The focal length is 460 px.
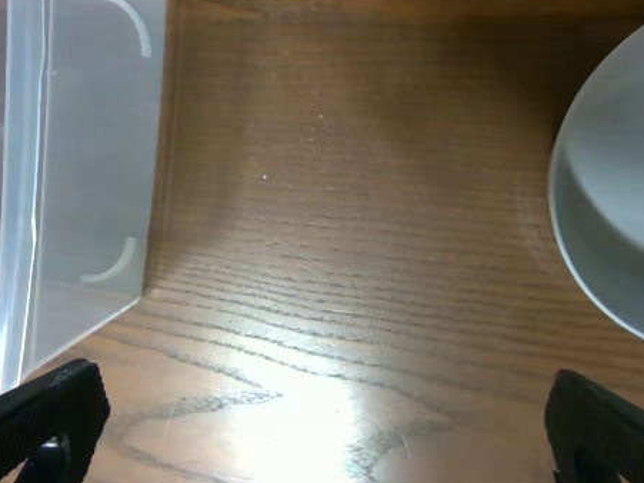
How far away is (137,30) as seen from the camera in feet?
0.72

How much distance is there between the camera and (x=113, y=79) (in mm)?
225

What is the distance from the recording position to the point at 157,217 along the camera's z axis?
0.770ft

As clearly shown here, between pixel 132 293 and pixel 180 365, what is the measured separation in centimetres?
4.6

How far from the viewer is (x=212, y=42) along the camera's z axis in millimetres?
216

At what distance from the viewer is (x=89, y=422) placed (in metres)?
0.09

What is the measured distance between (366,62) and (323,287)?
10.6cm

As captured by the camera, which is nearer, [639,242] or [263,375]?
[639,242]

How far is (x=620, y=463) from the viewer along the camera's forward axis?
73 mm

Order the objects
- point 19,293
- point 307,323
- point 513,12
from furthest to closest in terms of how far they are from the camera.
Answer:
1. point 307,323
2. point 513,12
3. point 19,293

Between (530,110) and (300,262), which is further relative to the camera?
(300,262)

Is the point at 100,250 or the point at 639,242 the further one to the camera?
the point at 100,250

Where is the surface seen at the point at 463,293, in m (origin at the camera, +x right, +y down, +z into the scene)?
(0.065, 0.024, 0.213)

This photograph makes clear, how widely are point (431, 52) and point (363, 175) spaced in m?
0.06

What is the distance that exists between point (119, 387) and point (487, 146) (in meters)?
0.23

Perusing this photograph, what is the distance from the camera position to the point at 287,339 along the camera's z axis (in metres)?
0.23

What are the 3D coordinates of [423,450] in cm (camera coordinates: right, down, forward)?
(5.0, 10.3, 22.9)

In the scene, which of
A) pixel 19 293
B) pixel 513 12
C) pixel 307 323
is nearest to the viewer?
pixel 19 293

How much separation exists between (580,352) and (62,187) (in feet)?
0.87

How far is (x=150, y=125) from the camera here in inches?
8.94

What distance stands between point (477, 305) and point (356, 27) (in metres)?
0.14

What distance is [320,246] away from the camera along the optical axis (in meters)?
0.22

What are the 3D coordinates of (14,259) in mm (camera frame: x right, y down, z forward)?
(-102, 6, 152)
